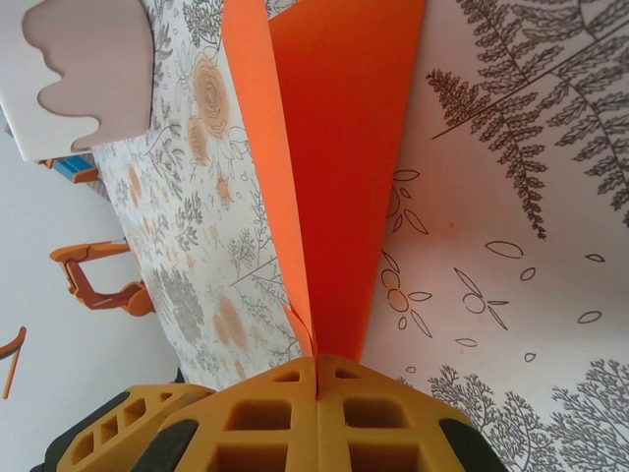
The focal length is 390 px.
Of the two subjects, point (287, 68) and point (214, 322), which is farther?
point (214, 322)

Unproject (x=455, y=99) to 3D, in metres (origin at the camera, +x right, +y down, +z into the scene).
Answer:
(0.035, -0.034, 0.097)

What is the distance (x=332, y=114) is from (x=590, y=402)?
0.098 meters

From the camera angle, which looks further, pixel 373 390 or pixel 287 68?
pixel 287 68

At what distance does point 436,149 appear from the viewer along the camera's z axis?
0.347 feet

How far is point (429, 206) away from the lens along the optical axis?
0.374 feet

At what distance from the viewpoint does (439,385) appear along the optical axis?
0.136 metres

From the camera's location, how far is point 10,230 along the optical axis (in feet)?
2.011

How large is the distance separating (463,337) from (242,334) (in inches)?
8.23

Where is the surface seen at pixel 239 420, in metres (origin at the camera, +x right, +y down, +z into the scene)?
(-0.014, 0.034, 0.071)

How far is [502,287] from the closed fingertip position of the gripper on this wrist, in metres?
0.054

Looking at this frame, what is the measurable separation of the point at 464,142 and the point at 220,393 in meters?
0.081

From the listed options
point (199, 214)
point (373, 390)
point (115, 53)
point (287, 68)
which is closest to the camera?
point (373, 390)

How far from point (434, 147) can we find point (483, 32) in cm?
2.9

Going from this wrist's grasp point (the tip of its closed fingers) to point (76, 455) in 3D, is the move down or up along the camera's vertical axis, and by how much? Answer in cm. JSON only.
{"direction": "down", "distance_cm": 5.6}

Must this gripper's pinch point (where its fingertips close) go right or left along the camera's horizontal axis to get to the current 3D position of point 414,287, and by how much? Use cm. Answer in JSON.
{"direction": "right", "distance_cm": 3.3}

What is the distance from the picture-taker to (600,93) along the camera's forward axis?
7.3 centimetres

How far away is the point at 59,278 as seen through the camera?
0.629 meters

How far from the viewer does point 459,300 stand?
0.116 metres

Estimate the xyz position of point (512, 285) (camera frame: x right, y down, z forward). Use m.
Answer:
(0.051, 0.013, 0.100)

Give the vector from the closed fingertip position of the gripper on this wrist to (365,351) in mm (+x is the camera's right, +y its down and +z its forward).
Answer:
(21, 16, 73)

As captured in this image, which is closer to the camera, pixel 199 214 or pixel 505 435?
pixel 505 435

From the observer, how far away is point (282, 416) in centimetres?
7.3

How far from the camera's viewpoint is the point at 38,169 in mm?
653

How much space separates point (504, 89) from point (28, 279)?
0.730m

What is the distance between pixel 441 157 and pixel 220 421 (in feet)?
0.272

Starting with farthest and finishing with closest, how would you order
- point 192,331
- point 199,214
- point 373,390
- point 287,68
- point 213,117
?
1. point 192,331
2. point 199,214
3. point 213,117
4. point 287,68
5. point 373,390
